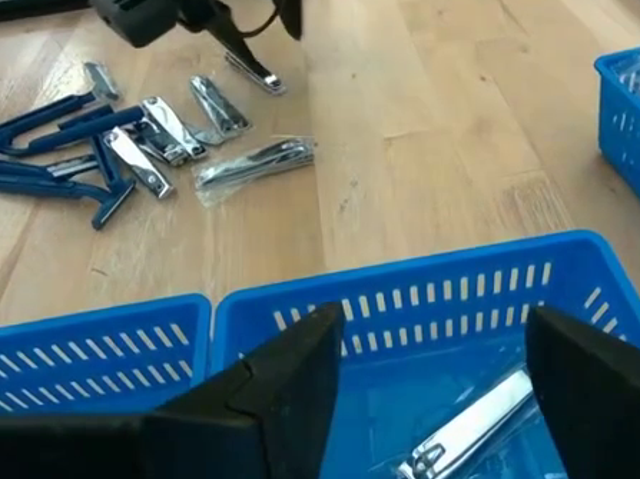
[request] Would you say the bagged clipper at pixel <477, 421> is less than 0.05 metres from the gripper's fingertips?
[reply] Nope.
